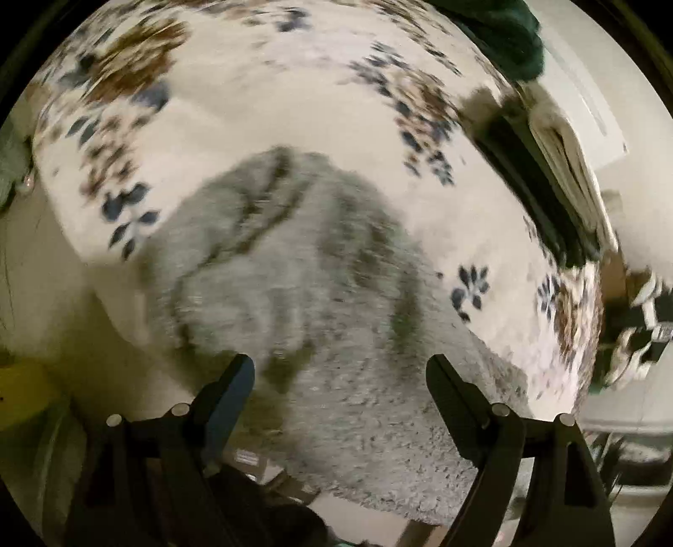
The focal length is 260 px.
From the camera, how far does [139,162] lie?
167mm

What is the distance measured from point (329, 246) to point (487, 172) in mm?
291

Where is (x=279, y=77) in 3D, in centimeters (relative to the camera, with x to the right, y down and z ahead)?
(-5.8, -22.0, 19.9)

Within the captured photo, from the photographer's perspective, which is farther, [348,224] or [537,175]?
[537,175]

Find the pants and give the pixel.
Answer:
(320, 303)

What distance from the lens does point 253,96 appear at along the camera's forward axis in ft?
0.635

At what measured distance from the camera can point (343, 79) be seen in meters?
0.221

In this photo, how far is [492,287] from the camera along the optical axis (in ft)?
0.866

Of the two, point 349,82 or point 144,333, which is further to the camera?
point 349,82

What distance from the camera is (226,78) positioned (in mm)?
184

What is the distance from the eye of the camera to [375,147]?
8.98 inches

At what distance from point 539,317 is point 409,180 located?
285 mm

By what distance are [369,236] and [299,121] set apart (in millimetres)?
141

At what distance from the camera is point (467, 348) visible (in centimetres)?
18.1

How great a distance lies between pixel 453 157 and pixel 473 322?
8.07 inches

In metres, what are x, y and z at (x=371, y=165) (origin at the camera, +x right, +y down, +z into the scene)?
(0.037, -0.115, 0.225)

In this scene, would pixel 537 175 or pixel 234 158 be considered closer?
pixel 234 158

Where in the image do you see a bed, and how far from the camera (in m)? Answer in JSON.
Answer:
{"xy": [261, 110], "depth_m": 0.196}

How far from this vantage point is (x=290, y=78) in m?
0.203
